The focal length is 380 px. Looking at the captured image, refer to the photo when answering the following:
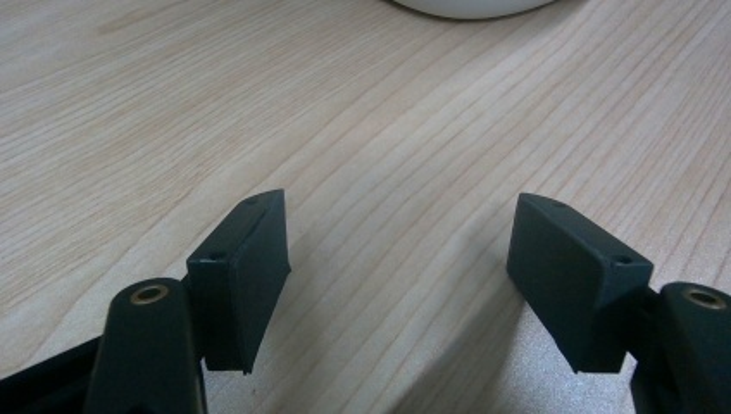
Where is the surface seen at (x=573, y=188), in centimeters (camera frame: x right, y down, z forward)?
(6.9, -0.6, 12.4)

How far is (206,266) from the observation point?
0.06 metres

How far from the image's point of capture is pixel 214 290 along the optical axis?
65 mm

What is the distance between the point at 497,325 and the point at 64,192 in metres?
0.14

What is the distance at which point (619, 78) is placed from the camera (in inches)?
5.84

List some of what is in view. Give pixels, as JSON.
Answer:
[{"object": "bin", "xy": [469, 6]}]

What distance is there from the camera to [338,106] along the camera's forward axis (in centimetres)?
14.2

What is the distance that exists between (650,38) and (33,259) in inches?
9.64

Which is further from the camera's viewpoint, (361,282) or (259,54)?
(259,54)

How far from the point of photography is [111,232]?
0.12m

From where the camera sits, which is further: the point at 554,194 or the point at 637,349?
the point at 554,194

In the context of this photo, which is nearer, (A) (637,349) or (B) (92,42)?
(A) (637,349)

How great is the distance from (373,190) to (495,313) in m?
0.05

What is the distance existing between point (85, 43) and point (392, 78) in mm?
133

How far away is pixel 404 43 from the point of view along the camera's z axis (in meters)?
0.16

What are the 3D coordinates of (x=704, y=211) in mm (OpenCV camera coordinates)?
(109, 1, 120)

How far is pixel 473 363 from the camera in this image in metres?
0.10

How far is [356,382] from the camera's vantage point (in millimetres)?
96
